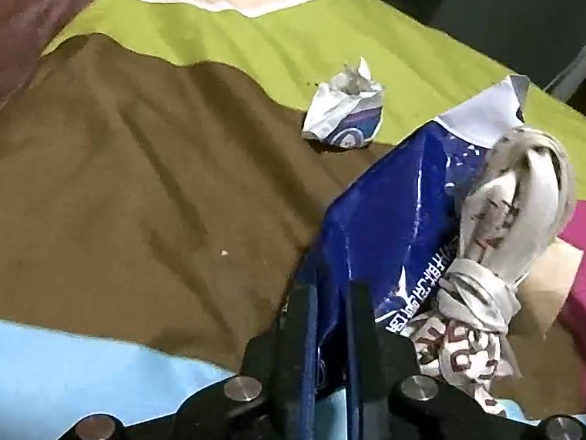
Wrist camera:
<question>To drag the blue plastic wrapper near (x=392, y=219) across to the small crumpled white-and-blue wrapper near (x=346, y=115), does it go up or down in the image?
(A) up (B) down</question>
<answer>A</answer>
<question>Which horizontal direction in the frame leads the blue plastic wrapper near (x=392, y=219) to the knotted white printed bag near (x=507, y=242)?
(A) right (B) left</question>
<answer>A</answer>
<question>The small crumpled white-and-blue wrapper near (x=346, y=115) stays where it is. Does the knotted white printed bag near (x=507, y=242) need to move up or down in the image to get there?
(A) down (B) up</question>
<answer>B</answer>
<question>Is the 1.6 centimetres opening of the gripper wide enough for the small crumpled white-and-blue wrapper near (x=346, y=115)?
(A) Yes (B) No</question>
<answer>B</answer>
